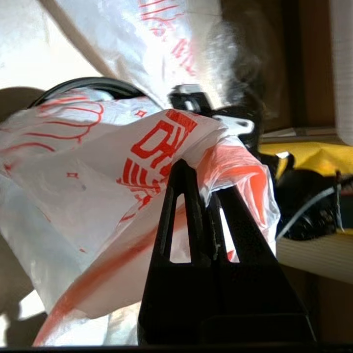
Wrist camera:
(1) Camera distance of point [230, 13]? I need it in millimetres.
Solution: ~922 mm
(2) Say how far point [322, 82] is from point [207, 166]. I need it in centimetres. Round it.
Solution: ~108 cm
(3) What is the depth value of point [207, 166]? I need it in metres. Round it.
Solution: ~0.13 m
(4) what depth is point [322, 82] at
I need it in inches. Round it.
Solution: ~42 in
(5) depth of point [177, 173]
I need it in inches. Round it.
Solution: ~5 in
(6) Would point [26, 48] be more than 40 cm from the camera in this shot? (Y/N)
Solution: Y
